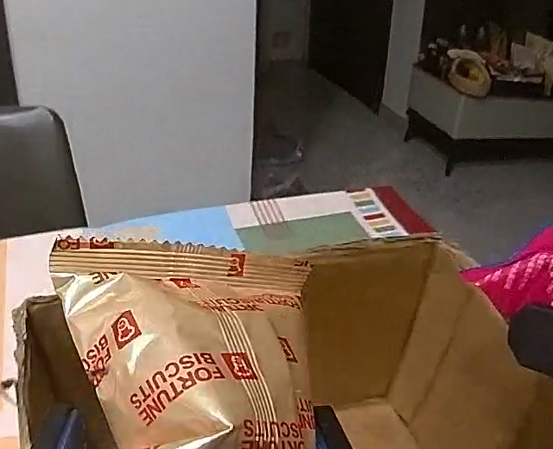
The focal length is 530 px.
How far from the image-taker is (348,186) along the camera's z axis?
2.159 m

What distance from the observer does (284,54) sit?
11.408 feet

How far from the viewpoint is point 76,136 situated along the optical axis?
1265mm

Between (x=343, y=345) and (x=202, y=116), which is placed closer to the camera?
(x=343, y=345)

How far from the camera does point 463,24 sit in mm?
2343

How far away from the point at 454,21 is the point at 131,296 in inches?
102.30

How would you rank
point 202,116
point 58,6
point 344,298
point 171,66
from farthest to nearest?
point 202,116
point 171,66
point 58,6
point 344,298

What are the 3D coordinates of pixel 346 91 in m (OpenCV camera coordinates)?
(0.440, -0.809, 3.143)

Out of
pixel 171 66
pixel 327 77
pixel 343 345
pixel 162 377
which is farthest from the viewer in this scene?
pixel 327 77

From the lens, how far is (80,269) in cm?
11.0

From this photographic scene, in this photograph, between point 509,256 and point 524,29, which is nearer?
point 509,256

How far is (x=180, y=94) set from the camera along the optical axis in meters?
1.310

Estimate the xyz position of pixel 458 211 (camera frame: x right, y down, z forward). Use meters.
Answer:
(0.741, -0.063, 2.072)

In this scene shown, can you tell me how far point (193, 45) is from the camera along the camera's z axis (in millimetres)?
1250

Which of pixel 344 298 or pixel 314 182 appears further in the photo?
pixel 314 182

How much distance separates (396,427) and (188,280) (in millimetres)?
288

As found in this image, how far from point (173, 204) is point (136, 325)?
4.622 ft

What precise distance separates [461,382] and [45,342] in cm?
23.2

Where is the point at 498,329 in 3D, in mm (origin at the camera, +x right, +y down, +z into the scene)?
(119, 52, 260)

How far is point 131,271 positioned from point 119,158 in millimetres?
1301

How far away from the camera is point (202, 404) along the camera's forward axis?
0.086 m

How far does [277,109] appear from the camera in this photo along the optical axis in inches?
108.68

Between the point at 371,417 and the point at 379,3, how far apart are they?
2676 millimetres
